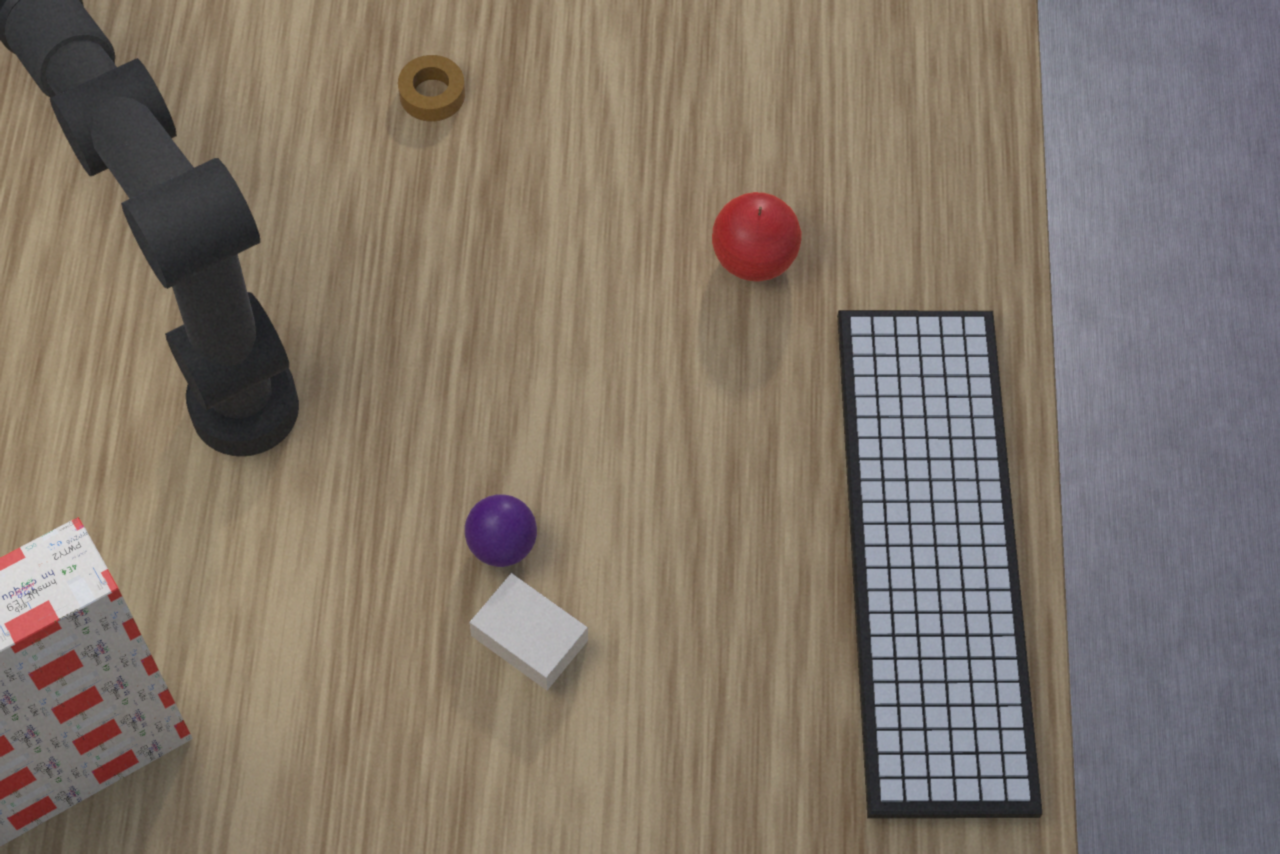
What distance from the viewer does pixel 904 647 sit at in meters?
1.66

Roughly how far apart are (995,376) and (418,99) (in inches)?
21.83

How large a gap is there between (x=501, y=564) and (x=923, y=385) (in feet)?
1.25

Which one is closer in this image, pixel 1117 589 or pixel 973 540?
pixel 973 540

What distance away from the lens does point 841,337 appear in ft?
5.87

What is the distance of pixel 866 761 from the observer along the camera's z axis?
1.62 m

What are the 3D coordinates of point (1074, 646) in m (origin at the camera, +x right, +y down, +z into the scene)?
(0.522, 0.264, 2.588)

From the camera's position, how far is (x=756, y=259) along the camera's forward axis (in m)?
1.78

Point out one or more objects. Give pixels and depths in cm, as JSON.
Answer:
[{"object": "ball", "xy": [500, 530], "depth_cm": 165.6}, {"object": "block", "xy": [529, 631], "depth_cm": 164.6}]

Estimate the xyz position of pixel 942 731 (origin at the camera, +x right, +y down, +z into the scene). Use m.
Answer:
(0.229, 0.230, 1.629)

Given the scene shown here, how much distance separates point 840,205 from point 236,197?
23.44 inches

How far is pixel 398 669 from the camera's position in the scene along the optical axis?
1660mm

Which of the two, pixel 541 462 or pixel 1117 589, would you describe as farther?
pixel 1117 589

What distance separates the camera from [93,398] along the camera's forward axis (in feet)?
5.78

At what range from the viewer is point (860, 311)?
5.902ft

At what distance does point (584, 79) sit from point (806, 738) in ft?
2.09

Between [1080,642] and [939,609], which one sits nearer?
[939,609]

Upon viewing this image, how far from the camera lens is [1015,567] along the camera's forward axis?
1695 millimetres
